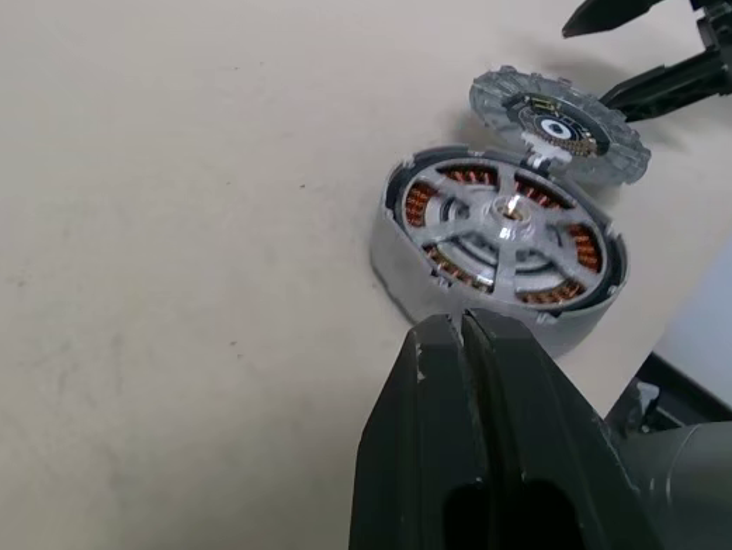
Q1. Camera-to-housing at <409, 258> range?
A1. About 17.8 centimeters.

Q2. Given 10 centimeters, is pixel <531, 103> nearer the camera than that?
A2. No.

Q3. Tell me the distance from the camera to the rotor at <510, 225>.
A3. About 19.8 centimeters.

Q4. Are the camera and pixel <228, 317> less than 25 centimeters apart?
A4. Yes.

Q5. How far does pixel <9, 446> sit from the housing at <409, 258>?
A5. About 11.7 centimeters.

Q6. Work out which of pixel <297, 68> and pixel <288, 436> is closer to the camera.
A6. Pixel <288, 436>.

Q7. Which is farther out, pixel <111, 464> or pixel <351, 547>?
A7. Pixel <111, 464>.

